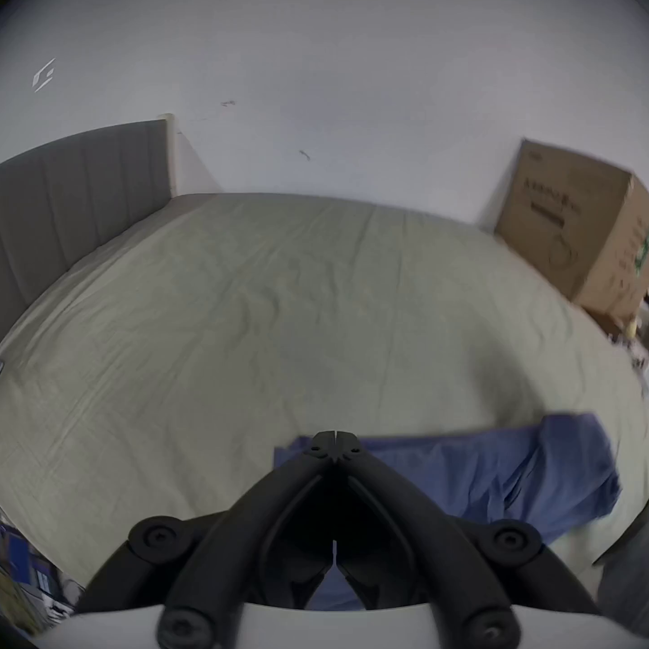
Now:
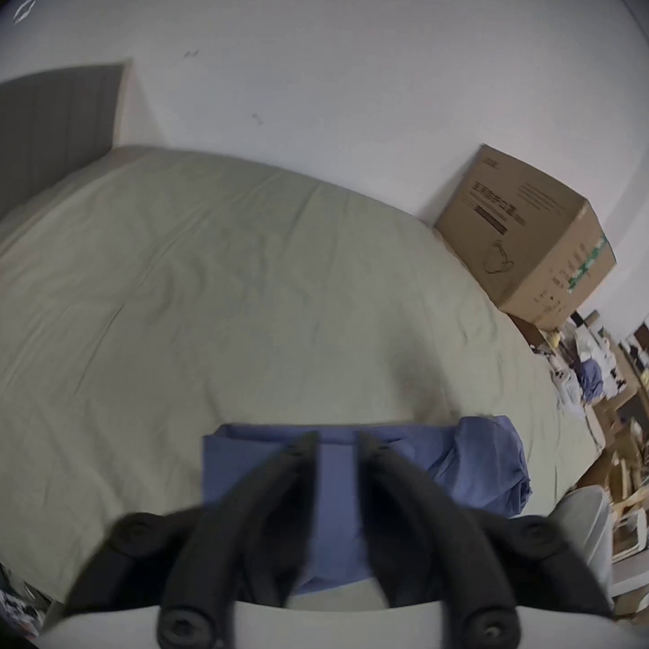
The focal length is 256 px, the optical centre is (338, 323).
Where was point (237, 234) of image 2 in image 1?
[304, 262]
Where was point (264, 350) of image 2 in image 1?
[341, 366]
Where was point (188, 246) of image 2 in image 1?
[260, 278]
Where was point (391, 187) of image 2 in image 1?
[444, 199]
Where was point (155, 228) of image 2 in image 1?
[226, 265]
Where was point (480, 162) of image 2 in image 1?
[525, 158]
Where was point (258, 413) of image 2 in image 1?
[338, 425]
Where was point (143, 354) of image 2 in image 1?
[224, 375]
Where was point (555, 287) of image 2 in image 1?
[623, 271]
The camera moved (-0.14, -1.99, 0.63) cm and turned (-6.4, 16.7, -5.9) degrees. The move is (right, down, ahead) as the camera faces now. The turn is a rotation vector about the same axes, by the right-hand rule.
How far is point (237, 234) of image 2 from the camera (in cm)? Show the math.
Same point in image 1: (304, 262)
Lens distortion: too large to triangulate
Estimated depth ≈ 44.3 cm
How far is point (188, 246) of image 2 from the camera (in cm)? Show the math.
Same point in image 1: (260, 278)
Lens distortion: too large to triangulate
Estimated depth ≈ 36.8 cm
